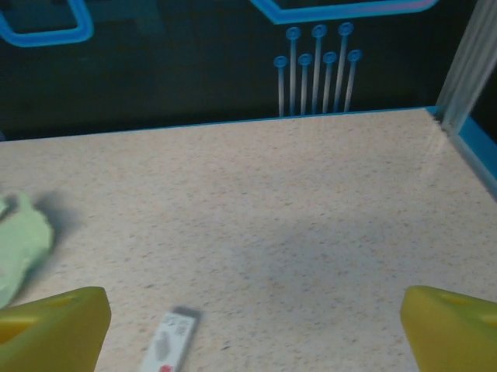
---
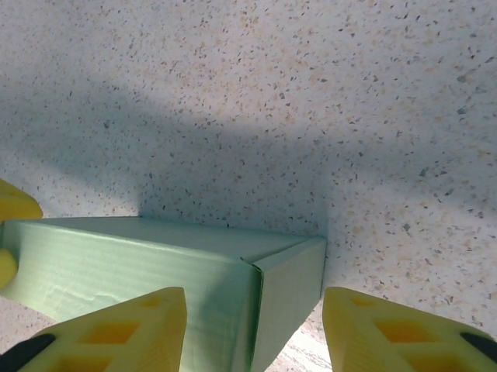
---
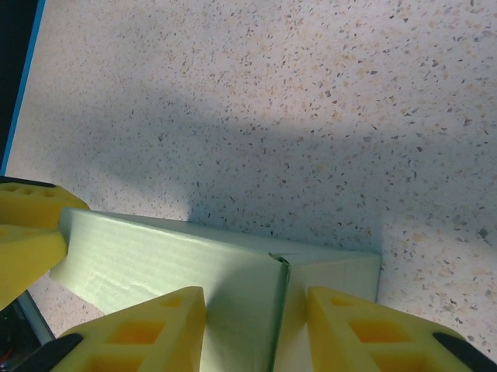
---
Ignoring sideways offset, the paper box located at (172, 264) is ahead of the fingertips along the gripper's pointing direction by 19 millimetres.
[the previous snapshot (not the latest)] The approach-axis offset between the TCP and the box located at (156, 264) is 22 millimetres.
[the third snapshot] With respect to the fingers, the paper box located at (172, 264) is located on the left.
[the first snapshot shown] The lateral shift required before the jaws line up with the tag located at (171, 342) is 69 millimetres left.
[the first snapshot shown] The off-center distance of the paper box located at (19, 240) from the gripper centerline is 285 millimetres left.
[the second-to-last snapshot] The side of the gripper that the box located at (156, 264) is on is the left.
